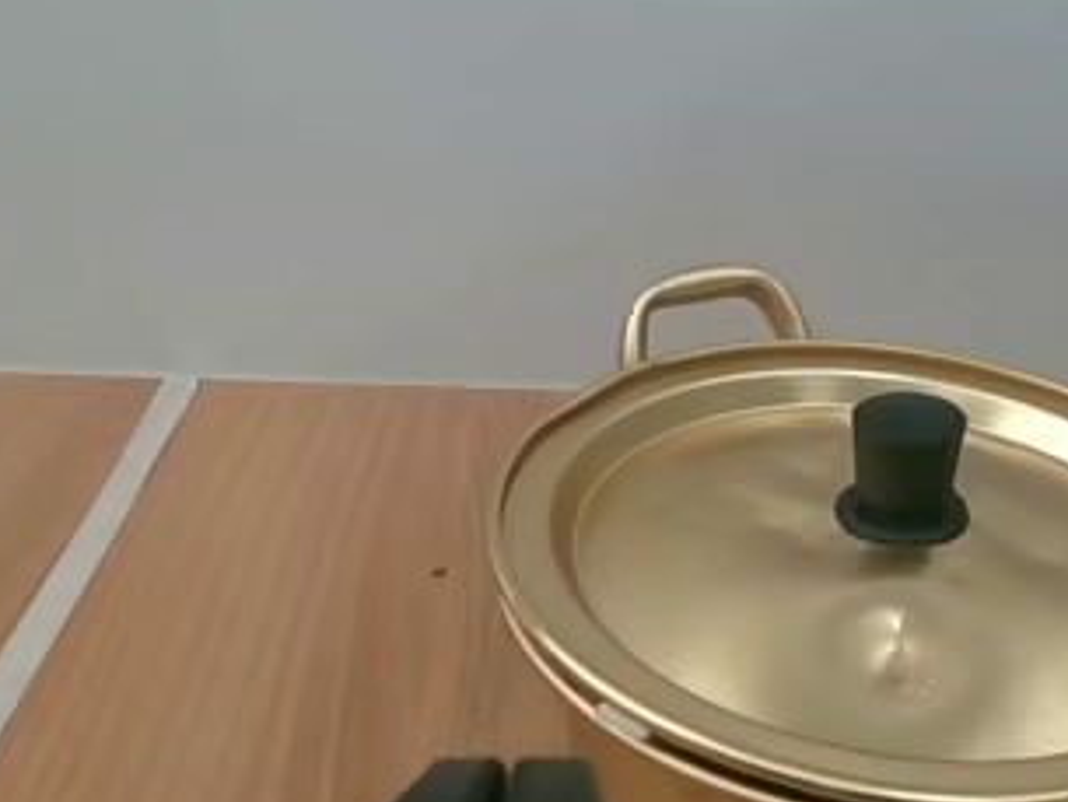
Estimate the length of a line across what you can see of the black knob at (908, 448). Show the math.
Actual size ≈ 3.1 cm
Edges: (898, 544), (914, 394)
Size in pixels = √((914 - 898)² + (544 - 394)²) = 151 px
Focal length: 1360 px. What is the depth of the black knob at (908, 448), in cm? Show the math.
Depth = focal length · actual size / size in pixels = 1360 · 3.1 / 151 = 27.9 cm
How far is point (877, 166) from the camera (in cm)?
45.8
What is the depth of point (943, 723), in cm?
24.2
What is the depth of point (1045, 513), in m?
0.301
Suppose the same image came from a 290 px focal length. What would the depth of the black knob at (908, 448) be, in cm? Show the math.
Depth = focal length · actual size / size in pixels = 290 · 3.1 / 151 = 6.0 cm
